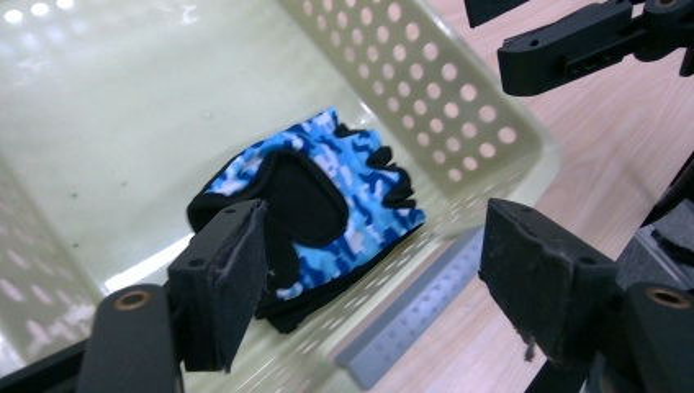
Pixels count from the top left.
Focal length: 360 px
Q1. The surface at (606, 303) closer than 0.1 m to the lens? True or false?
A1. True

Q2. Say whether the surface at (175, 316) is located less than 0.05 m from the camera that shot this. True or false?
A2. False

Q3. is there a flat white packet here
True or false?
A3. False

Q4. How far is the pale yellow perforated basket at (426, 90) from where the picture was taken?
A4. Approx. 0.204 m

